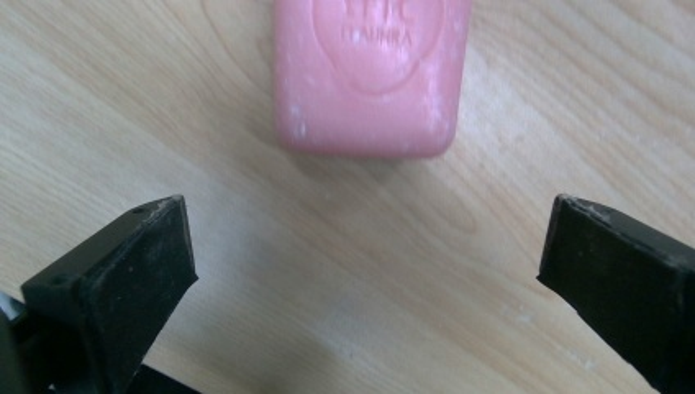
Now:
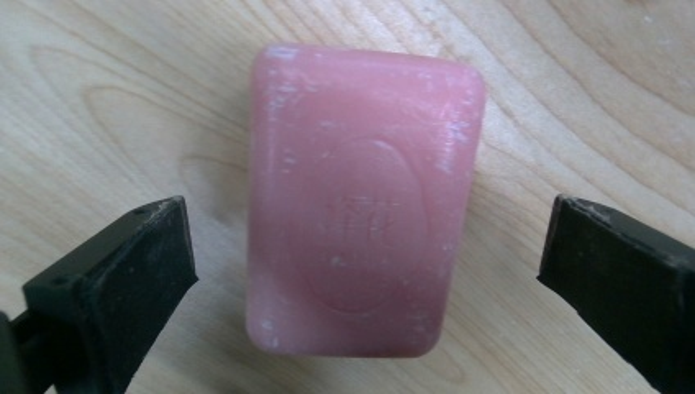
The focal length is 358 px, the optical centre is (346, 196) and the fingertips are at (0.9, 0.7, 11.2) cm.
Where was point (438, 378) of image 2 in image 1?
[450, 226]
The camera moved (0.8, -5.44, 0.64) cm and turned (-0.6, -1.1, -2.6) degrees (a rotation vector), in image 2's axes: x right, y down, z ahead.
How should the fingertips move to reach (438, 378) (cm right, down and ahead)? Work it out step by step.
Match in image 1: (450, 226)
Lens distortion: small
With the camera's turn undone = (450, 226) rotated by (0.6, 1.1, 2.6) degrees = (456, 227)
Disparity in y = 227 - 378 = -151 px
Pixels from centre = 227 - 196 = 31 px
Depth = (focal length · move down - pixels from centre · move ahead) / disparity = (358 · (-5.44) - 31 · 0.64) / (-151) = (-1947.52 - 19.84) / (-151) = -1967.36 / (-151) = 13.0 cm
Right of the camera = (x - centre x) · depth / focal length = (438 - 346) · 13.0 / 358 = 3.3 cm
Down from the camera = (y - centre y) · depth / focal length = (378 - 196) · 13.0 / 358 = 6.6 cm
Offset = (right, down, depth) - fingertips = (3.3, 6.6, 13.0) - (0.9, 0.7, 11.2) = (2.4, 5.9, 1.8) cm
Between the fingers? no
